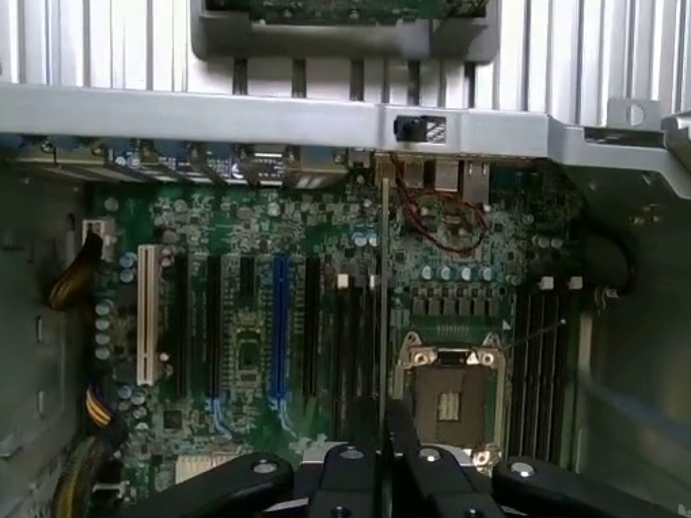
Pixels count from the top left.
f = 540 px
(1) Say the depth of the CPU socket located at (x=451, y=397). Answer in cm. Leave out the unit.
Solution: 36.5
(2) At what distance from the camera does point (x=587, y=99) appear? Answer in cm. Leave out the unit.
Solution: 38.7
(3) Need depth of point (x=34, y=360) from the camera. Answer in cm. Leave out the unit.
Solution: 27.0
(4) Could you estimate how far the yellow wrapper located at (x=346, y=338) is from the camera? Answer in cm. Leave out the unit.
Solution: yellow wrapper not visible
